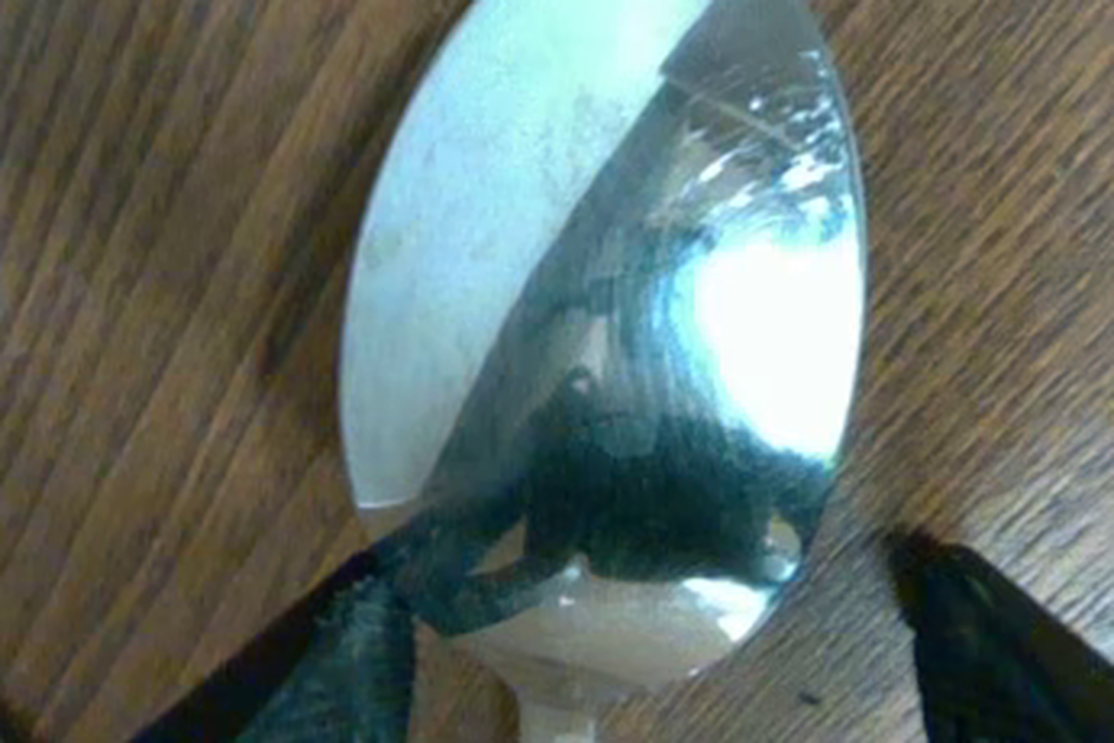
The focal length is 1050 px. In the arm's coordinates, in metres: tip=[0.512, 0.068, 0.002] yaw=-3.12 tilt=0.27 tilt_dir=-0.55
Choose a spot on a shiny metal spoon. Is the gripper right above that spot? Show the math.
Shiny metal spoon: pixel (608, 292)
Where the gripper would land: (660, 606)
Offset right in the image ≈ -0.004 m
Offset up in the image ≈ 0.031 m
Image right, in the arm's axes = (cos(yaw), sin(yaw)) = (cos(-3.12), sin(-3.12)) = (-1.000, -0.022)
Image up, in the arm's axes = (-sin(yaw), cos(yaw)) = (0.022, -1.000)
Move = offset right × image right + offset up × image up = -0.004 × (-1.000, -0.022) + 0.031 × (0.022, -1.000) = (0.005, -0.031) m
Target = tip + move = (0.512, 0.068) + (0.005, -0.031) = (0.517, 0.037) m
Distance to move = √(0.005² + (-0.031)²) = 0.031 m
Lined up (within 0.02 m)? 0.031 ≥ 0.02, so no
